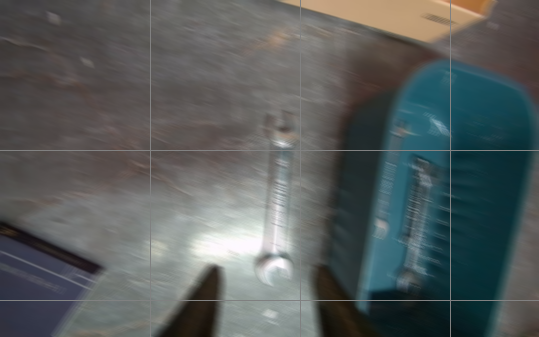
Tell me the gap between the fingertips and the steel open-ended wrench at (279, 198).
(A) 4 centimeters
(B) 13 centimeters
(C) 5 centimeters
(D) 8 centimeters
(D)
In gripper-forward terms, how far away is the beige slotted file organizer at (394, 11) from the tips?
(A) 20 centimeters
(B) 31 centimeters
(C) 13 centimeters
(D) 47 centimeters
(C)
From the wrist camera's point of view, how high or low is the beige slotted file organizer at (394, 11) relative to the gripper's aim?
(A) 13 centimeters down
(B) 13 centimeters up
(B)
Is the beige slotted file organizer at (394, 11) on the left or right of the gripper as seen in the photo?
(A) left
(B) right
(B)
